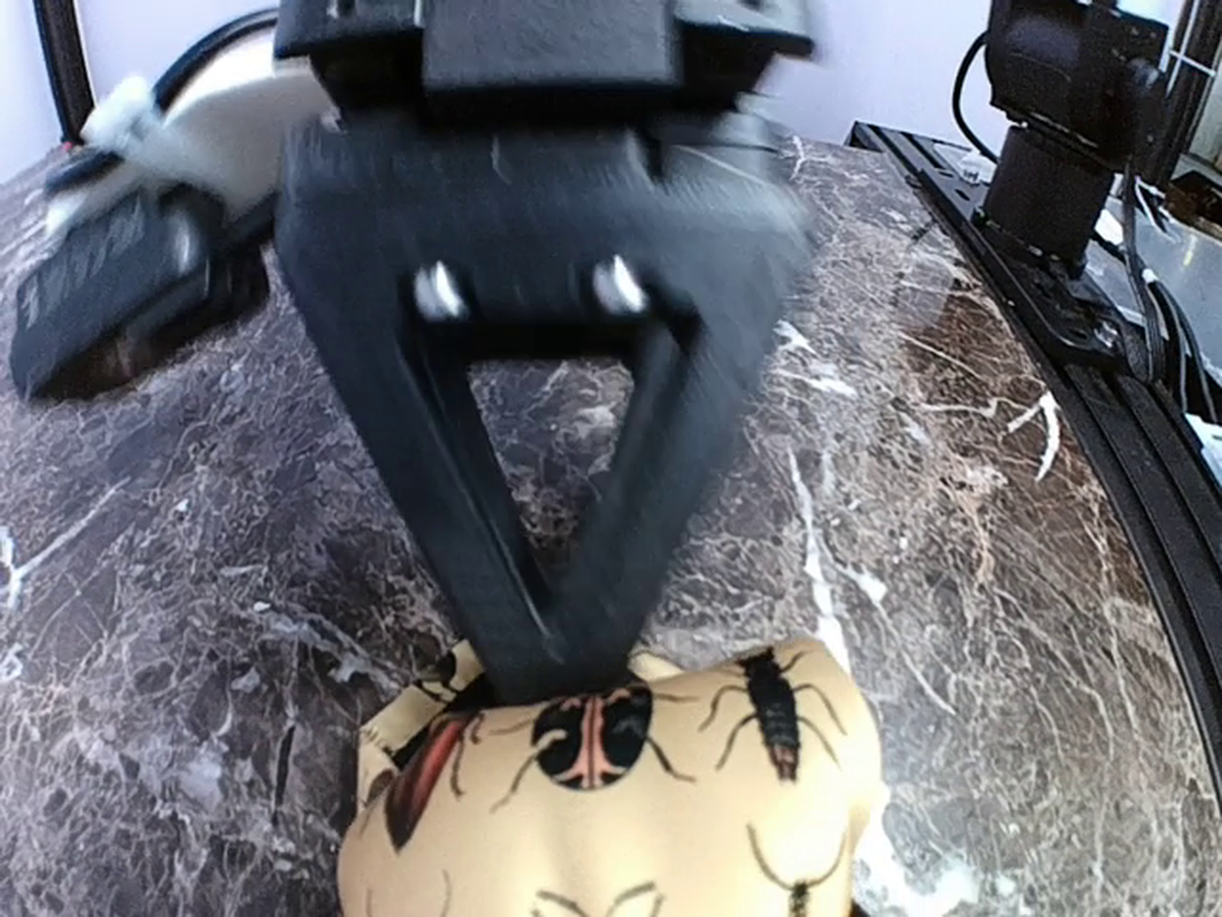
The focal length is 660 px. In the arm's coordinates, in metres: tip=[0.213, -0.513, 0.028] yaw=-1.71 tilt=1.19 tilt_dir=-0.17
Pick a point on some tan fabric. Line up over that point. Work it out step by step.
Tan fabric: pixel (646, 801)
Where the gripper would land: (610, 808)
Error right in the image ≈ 0.000 m
Error up in the image ≈ -0.010 m
Image right, in the arm's axes = (cos(yaw), sin(yaw)) = (cos(-1.71), sin(-1.71)) = (-0.139, -0.990)
Image up, in the arm's axes = (-sin(yaw), cos(yaw)) = (0.990, -0.139)
Move = error right × image right + error up × image up = 0.000 × (-0.139, -0.990) + (-0.010) × (0.990, -0.139) = (-0.010, 0.001) m
Target = tip + move = (0.213, -0.513) + (-0.010, 0.001) = (0.203, -0.512) m
Length of the move = √((-0.010)² + 0.001²) = 0.010 m
Lined up to begin with (within 0.02 m)? 0.010 < 0.02, so yes
